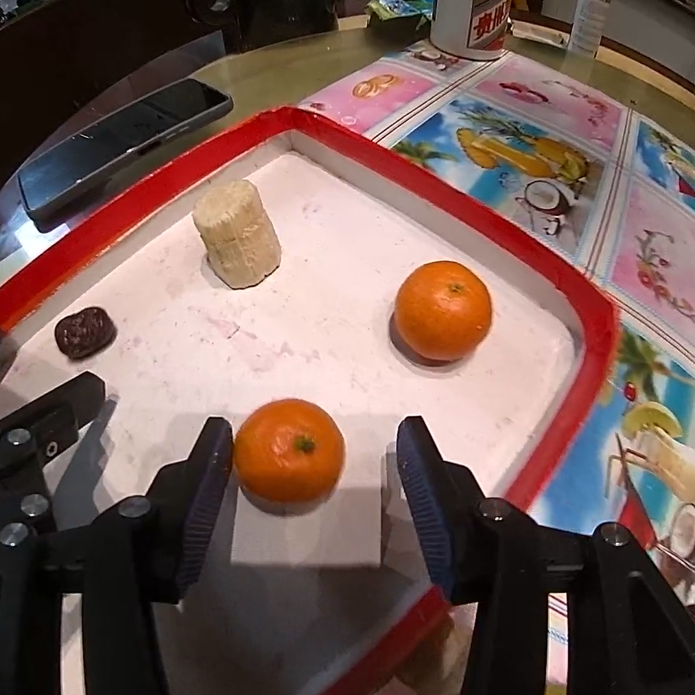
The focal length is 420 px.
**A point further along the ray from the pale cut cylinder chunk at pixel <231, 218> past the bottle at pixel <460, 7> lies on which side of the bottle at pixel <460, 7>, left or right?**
Right

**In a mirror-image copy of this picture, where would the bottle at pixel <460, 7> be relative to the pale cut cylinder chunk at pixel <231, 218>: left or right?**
Left

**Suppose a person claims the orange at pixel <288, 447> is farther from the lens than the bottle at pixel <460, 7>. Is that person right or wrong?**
Wrong

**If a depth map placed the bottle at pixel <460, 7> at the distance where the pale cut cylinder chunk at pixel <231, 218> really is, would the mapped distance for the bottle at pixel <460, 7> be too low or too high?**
Too low

